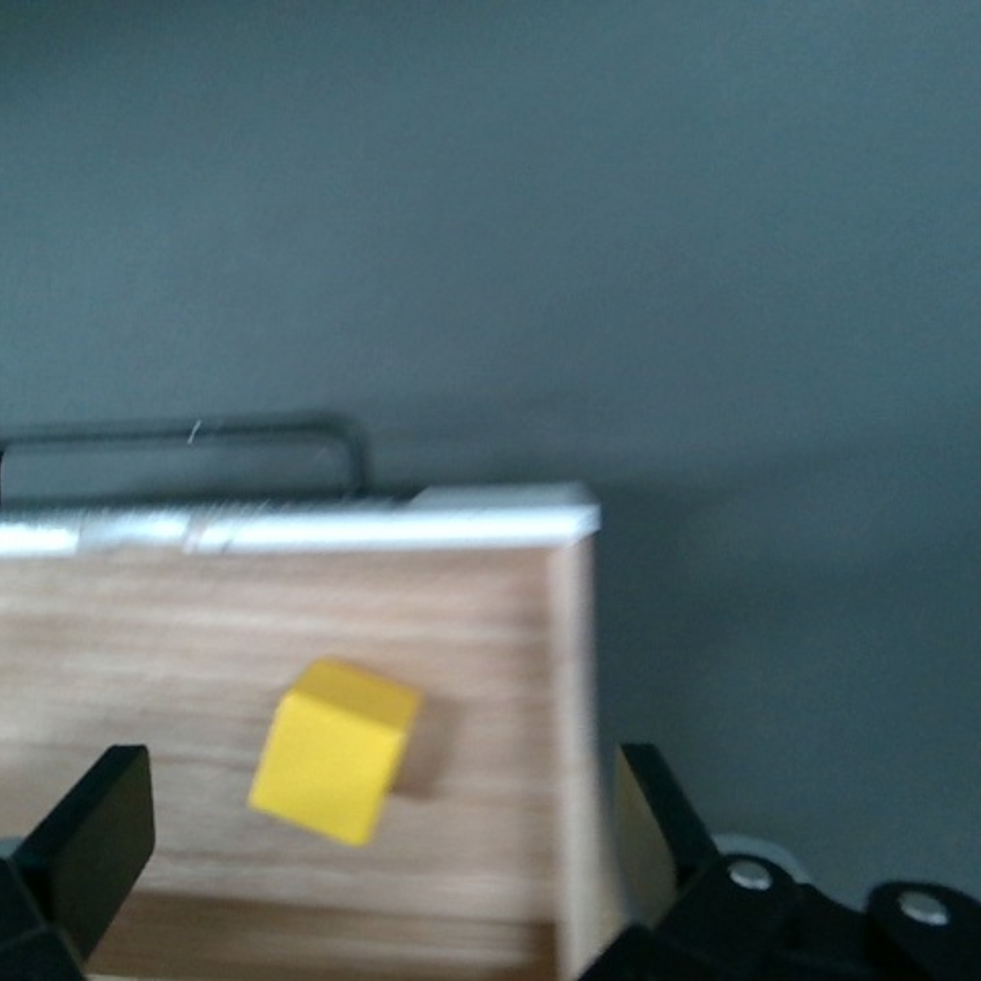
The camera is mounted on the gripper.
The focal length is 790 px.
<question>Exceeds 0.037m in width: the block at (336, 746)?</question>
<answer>yes</answer>
